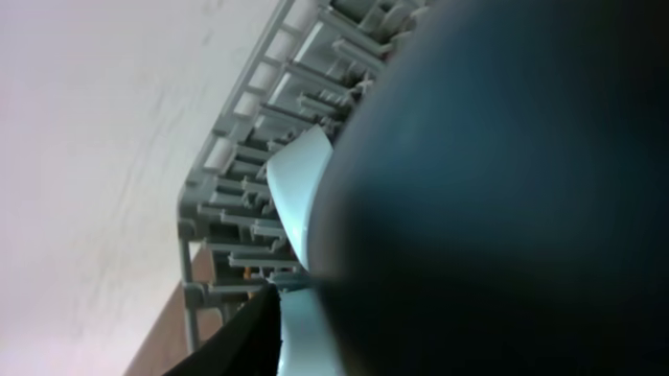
Question: Between the spot at (76, 21) and the spot at (259, 311), how far is it? [inches] Round it. Number only.
Answer: 16

Question: Distance of the spot at (76, 21) from the lens? [inches] Round it. Number only.
Answer: 13

Question: How far does the camera sit from the spot at (29, 275)? [inches] Round it. Number only.
Answer: 21

Question: What's the length of the vector from the spot at (29, 275) to the spot at (86, 185)? [inches] Round it. Number only.
Answer: 8

Question: Depth of the spot at (87, 233) from the viewer? [inches] Round it. Number only.
Answer: 20

Question: closer one? the spot at (307, 306) / the spot at (86, 185)
Answer: spot at (307, 306)

Question: From where this photo was taken, how far away is the spot at (259, 311)? [inches] Round it. Number only.
Answer: 3

